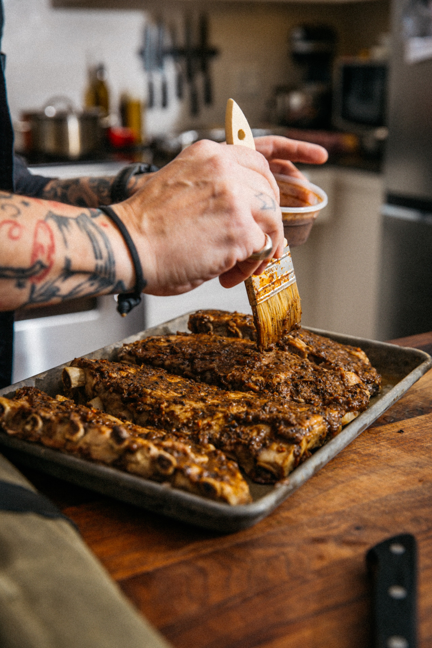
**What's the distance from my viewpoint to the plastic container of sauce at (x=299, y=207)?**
35.3 in.

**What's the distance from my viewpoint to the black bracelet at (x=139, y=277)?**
28.3 in.

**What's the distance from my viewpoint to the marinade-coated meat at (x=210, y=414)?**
28.9 in.

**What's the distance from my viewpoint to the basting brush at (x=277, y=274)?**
33.0 in.

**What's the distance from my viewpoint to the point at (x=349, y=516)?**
26.2 in.

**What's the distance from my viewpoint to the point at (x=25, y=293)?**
27.3 in.

